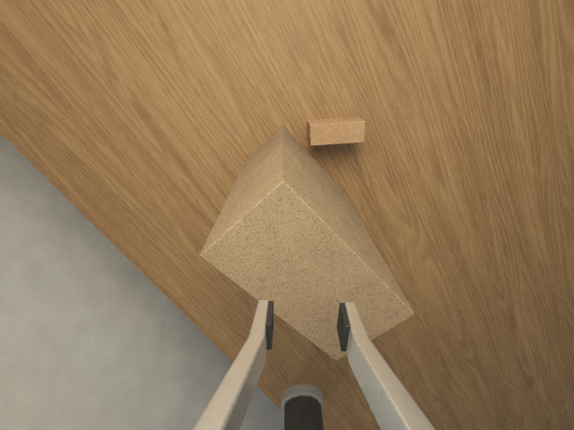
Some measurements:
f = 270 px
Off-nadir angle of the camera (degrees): 26°
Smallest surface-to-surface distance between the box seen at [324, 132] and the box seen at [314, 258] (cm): 1.0 centimetres
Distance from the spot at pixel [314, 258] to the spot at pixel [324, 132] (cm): 18.8 centimetres
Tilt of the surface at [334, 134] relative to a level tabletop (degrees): 0°
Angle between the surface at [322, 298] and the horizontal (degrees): 0°
